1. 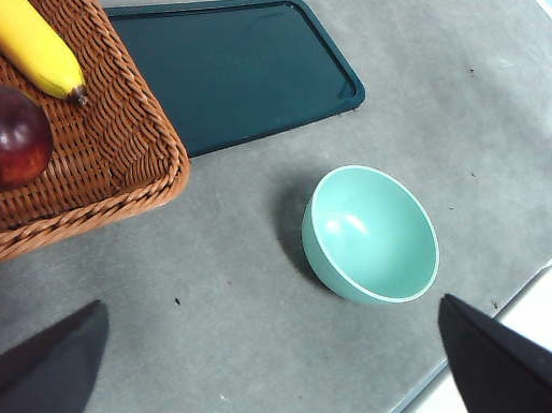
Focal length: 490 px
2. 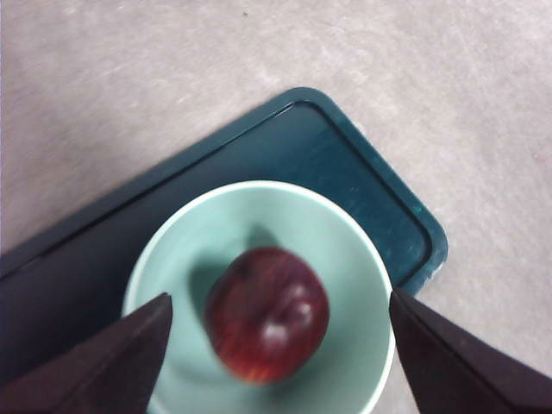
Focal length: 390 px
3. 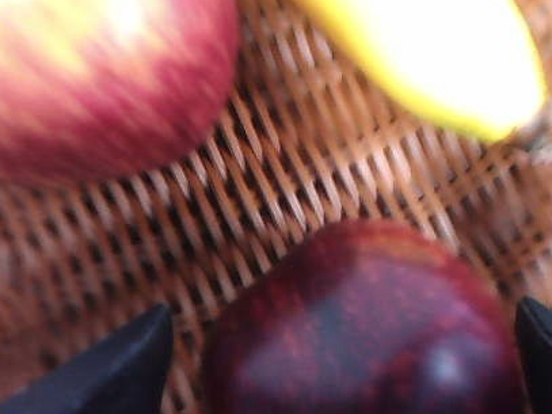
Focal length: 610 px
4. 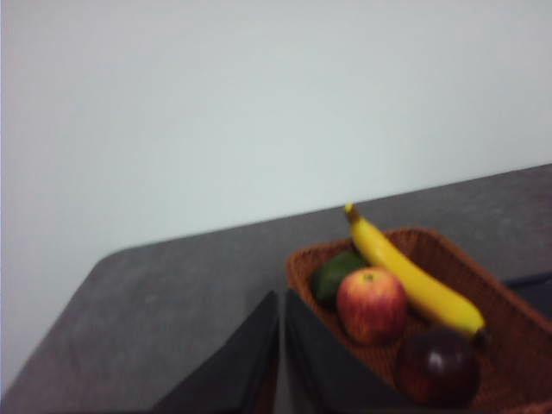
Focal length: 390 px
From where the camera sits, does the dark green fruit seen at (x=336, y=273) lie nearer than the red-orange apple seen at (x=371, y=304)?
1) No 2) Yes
1
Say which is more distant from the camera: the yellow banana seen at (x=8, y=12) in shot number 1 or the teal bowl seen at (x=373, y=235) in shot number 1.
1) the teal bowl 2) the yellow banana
1
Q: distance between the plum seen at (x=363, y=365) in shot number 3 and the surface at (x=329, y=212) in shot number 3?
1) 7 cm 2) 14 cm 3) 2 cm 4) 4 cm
1
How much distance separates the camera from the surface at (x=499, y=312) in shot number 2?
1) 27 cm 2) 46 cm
1
